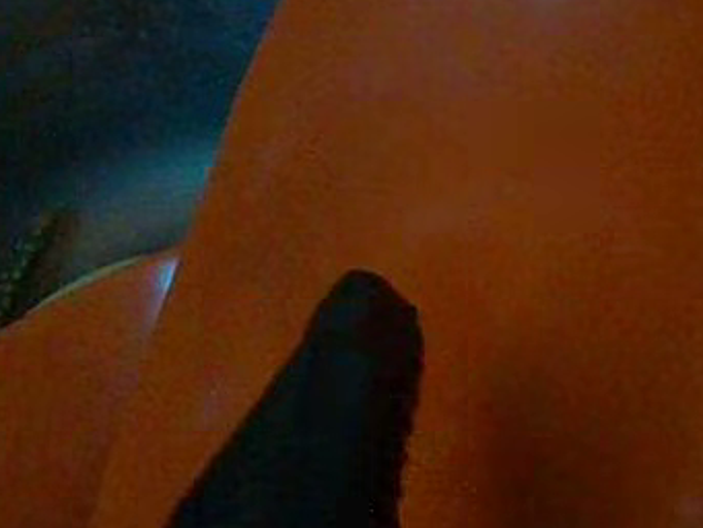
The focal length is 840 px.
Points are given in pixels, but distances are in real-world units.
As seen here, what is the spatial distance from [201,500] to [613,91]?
0.07 metres

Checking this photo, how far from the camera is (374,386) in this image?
0.250 ft

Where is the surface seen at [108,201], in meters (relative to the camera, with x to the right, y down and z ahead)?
(-0.099, -0.027, 0.353)

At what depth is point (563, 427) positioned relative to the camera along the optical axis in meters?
0.09

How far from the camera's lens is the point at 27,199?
34.0 cm

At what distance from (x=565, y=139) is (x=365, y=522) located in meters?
0.07

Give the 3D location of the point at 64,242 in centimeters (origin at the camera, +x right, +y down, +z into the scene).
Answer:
(-11.5, -0.9, 35.0)

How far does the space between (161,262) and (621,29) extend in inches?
6.89

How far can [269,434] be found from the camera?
2.79 inches

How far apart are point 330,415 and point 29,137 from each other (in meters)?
0.29

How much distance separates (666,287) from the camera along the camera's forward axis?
0.09 metres

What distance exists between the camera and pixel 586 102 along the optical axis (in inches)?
4.40

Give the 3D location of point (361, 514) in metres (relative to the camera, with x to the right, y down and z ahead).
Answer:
(0.001, 0.020, 0.065)

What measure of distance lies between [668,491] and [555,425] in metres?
0.02

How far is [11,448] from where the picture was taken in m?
0.23

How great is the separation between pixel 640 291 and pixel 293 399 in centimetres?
4.2

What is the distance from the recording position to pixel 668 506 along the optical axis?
73mm

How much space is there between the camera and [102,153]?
0.35 meters
